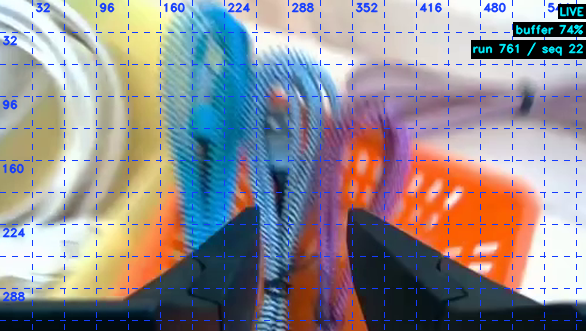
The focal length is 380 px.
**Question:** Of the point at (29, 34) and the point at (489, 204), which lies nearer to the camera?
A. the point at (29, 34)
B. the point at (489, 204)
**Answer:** B.

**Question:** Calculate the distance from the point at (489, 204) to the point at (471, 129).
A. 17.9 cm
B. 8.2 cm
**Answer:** B.

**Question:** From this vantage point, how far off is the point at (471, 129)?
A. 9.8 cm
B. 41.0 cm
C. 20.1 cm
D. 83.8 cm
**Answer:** C.

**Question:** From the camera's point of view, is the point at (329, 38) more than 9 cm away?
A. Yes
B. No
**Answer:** A.

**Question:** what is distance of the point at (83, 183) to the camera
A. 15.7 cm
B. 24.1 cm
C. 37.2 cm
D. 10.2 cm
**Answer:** A.

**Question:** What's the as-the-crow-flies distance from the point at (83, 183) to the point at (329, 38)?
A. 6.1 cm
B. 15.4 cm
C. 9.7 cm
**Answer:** B.

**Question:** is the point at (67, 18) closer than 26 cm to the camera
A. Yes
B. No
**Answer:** A.

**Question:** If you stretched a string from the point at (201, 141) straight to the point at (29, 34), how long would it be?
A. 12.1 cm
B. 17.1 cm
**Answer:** A.

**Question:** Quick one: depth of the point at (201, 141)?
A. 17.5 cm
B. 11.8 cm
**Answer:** B.

